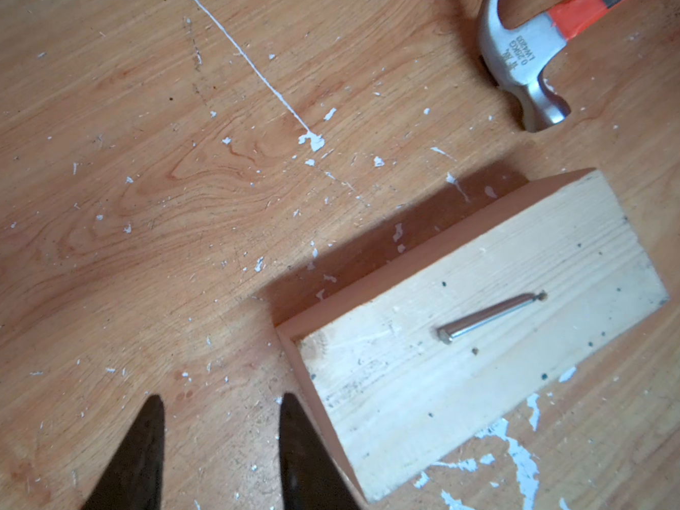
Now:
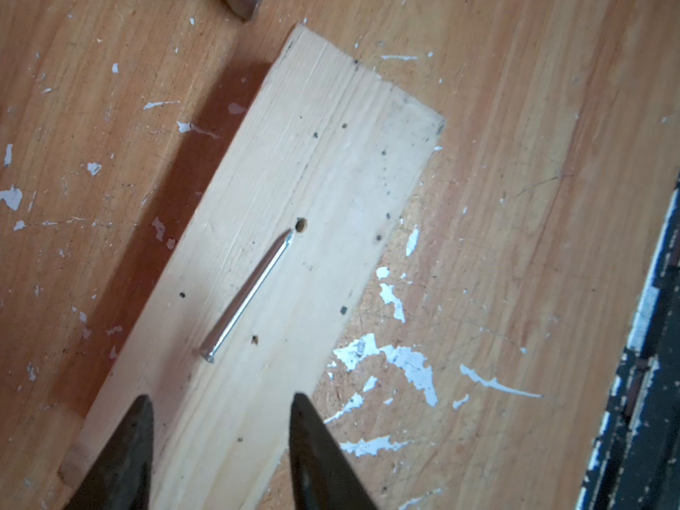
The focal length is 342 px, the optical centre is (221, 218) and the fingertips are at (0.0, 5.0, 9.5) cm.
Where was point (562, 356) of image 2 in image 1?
out of view
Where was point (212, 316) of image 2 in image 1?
[456, 312]
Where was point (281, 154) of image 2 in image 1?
[552, 241]
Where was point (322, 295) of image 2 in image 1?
[534, 354]
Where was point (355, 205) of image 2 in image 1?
[583, 310]
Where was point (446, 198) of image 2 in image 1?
[606, 360]
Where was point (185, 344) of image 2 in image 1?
[428, 318]
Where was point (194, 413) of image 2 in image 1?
[410, 369]
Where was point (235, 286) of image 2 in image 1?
[480, 304]
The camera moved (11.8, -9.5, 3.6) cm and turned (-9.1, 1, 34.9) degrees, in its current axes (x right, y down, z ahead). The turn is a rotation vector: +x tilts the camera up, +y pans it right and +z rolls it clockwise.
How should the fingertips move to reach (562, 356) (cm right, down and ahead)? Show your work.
Match in image 1: out of view, so can't triangulate
Estimated depth ≈ 19.4 cm
Right of the camera ≈ 19.4 cm
Down from the camera ≈ 7.4 cm
Offset = (right, down, depth) − fingertips = (19.4, 7.4, 19.4) − (0.0, 5.0, 9.5) = (19.4, 2.4, 9.9) cm
Between the fingers? no
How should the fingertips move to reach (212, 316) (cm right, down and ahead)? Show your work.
Match in image 1: (456, 312)
Lens distortion: small
Corrected for the turn = (456, 312) rotated by (9.1, -1, -34.9) degrees = (444, 112)
Disparity in x = 444 − 212 = 232 px
Pixels from centre = 444 − 221 = 223 px
Depth = (focal length × move right − pixels from centre × move ahead) / disparity = (342 × 11.8 − 223 × 3.6) / 232 = (4035.6 − 802.8) / 232 = 3232.8 / 232 = 13.9 cm
Right of the camera ≈ -0.4 cm
Down from the camera ≈ 3.7 cm
Offset = (right, down, depth) − fingertips = (-0.4, 3.7, 13.9) − (0.0, 5.0, 9.5) = (-0.4, -1.3, 4.4) cm
Between the fingers? no
